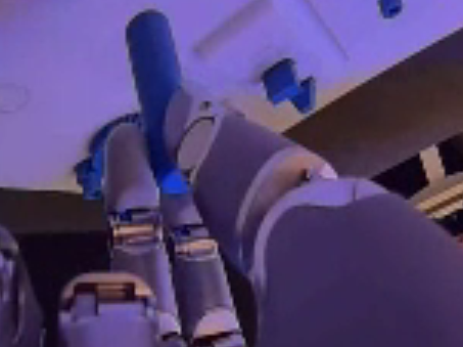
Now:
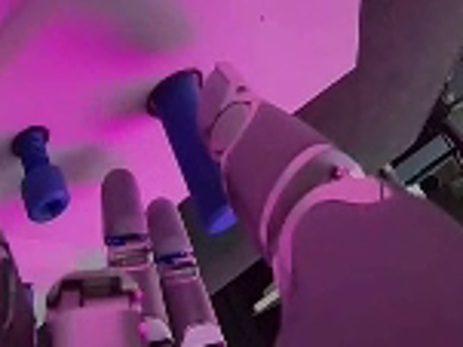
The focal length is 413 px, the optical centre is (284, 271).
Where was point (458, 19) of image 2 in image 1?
out of view
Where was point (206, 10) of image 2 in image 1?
out of view
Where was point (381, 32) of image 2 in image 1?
out of view
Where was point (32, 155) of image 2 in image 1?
out of view
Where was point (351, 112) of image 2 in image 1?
out of view
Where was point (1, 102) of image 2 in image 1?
out of view
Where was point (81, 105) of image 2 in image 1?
out of view
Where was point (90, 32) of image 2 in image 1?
out of view
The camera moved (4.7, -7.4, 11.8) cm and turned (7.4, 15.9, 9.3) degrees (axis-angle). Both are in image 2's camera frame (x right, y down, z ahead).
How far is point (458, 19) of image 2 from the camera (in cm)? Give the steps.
In image 1: out of view, so can't triangulate
Depth by eye ≈ 26.4 cm
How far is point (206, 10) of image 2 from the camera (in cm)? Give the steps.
In image 1: out of view, so can't triangulate
Depth by eye ≈ 11.4 cm
